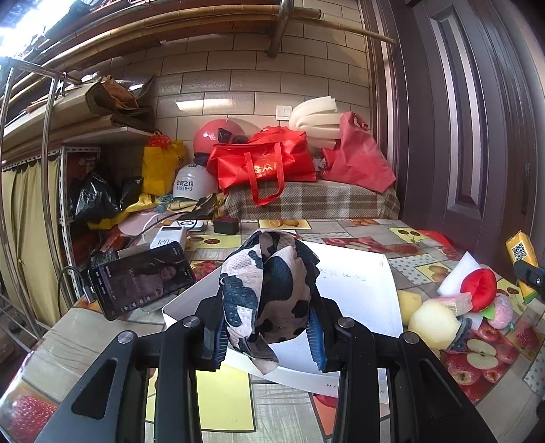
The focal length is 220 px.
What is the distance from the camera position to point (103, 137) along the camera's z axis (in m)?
0.679

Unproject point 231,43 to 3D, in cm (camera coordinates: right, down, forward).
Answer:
(-22.6, -102.6, 95.4)

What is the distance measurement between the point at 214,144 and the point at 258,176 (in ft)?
0.733

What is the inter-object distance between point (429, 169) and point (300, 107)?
66.9cm

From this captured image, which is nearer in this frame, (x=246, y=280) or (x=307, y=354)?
(x=246, y=280)

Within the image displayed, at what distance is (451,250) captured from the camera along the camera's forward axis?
496mm

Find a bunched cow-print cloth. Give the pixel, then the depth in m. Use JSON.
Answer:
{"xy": [266, 299], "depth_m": 0.076}

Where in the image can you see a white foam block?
[459, 273]

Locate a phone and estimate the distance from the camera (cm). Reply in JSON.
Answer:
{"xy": [142, 277], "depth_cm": 26.5}

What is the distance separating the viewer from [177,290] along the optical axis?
302 millimetres

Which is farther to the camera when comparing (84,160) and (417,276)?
(84,160)

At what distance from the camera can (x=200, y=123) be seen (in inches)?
41.78

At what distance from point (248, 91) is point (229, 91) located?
3.97 inches

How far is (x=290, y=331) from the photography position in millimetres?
83

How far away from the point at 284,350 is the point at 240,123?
982 mm

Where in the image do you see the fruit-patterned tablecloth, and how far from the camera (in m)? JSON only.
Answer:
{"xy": [407, 237], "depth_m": 0.606}

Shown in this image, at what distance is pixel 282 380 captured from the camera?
0.526ft

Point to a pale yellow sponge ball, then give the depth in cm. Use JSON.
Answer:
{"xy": [434, 322], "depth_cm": 19.0}

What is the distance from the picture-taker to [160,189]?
2.893 ft

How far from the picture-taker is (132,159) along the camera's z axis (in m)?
1.001

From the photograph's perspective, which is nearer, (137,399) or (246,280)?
(137,399)

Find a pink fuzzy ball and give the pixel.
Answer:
[502,311]

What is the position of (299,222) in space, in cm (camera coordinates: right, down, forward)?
(8.5, 0.4, 71.0)
